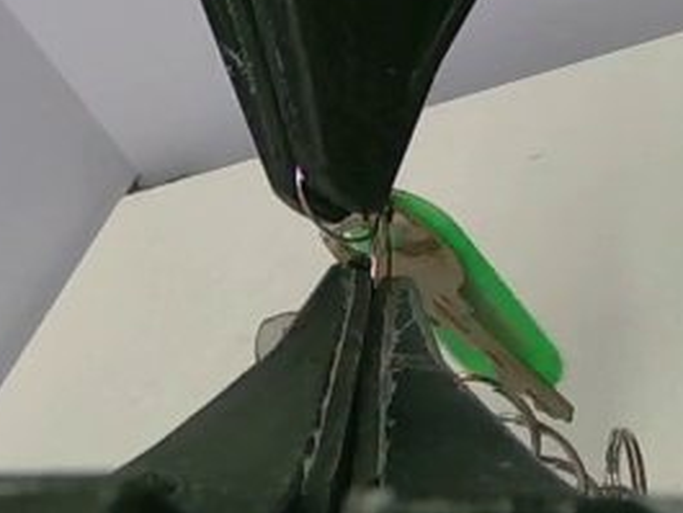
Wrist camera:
What is the depth value of the coil at column 635, row 460? (Unit: centimeters) Just the number.
47.1
Which lies at the greater depth: the point at column 173, row 362 or the spot at column 465, row 282?
point at column 173, row 362
Work out which of the point at column 570, row 228 and the point at column 158, row 52 is closer to the camera.
point at column 570, row 228
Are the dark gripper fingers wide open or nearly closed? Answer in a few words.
Nearly closed
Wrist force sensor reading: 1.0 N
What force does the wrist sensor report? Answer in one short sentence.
The wrist sensor reports a force of 1.0 N.
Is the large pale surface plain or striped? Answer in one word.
Plain
Farther one, the point at column 16, row 63 or the point at column 300, row 76?
point at column 16, row 63
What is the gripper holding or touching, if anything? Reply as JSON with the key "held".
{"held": "a thin metal ring with a key"}
